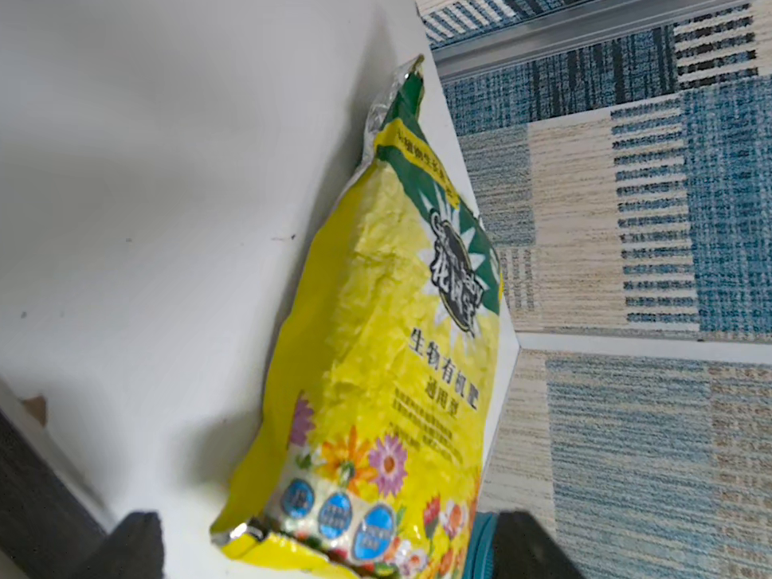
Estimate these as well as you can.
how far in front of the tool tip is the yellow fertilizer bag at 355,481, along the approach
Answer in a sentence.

Only counting the approach direction, the yellow fertilizer bag at 355,481 is forward of the fingertip plane by 2.7 cm.

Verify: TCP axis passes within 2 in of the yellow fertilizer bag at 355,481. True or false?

true

